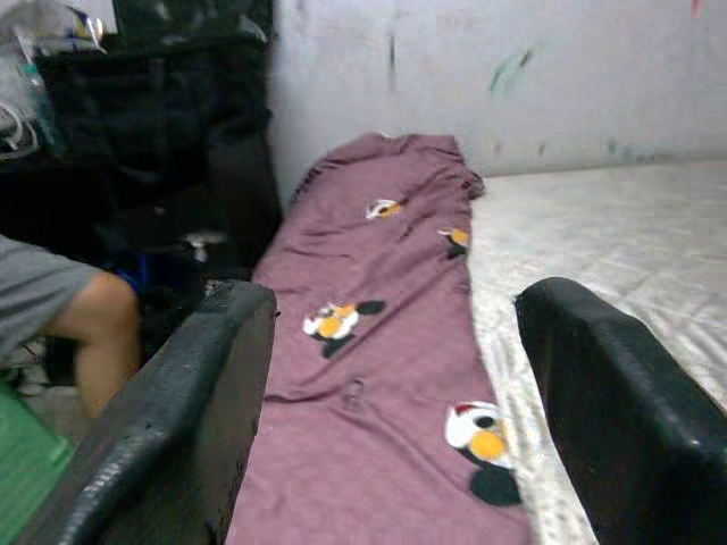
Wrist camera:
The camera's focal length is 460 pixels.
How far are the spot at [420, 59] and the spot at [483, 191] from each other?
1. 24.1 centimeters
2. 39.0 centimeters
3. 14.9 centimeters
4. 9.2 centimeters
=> 2.
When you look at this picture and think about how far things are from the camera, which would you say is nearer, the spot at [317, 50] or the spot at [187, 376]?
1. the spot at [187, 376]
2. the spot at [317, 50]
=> 1.
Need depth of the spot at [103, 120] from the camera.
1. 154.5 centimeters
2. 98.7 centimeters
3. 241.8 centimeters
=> 2.
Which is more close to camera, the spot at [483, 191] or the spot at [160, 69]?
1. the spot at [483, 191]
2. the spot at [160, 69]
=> 2.
